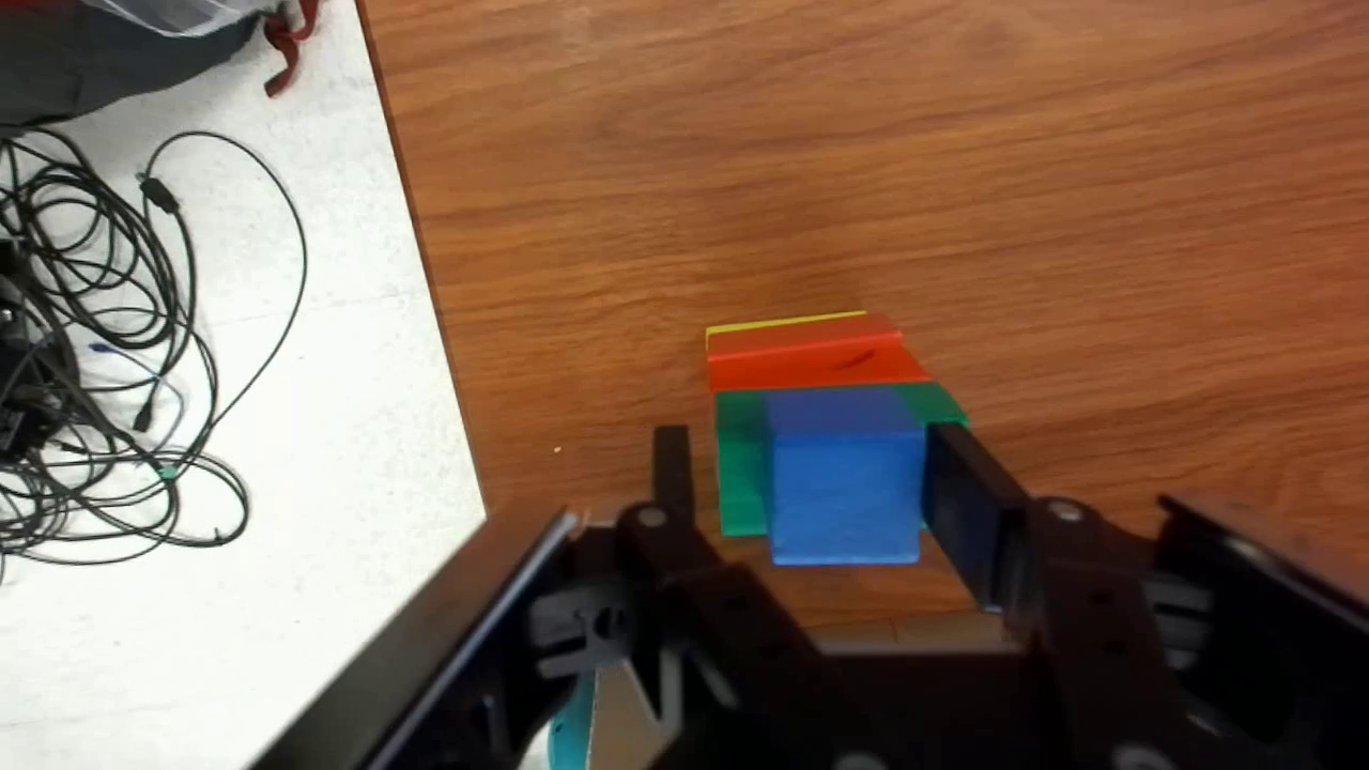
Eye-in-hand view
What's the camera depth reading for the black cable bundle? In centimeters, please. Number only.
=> 113.6
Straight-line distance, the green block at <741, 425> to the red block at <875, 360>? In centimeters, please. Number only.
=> 4.9
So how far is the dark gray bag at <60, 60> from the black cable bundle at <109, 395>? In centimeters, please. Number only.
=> 53.0
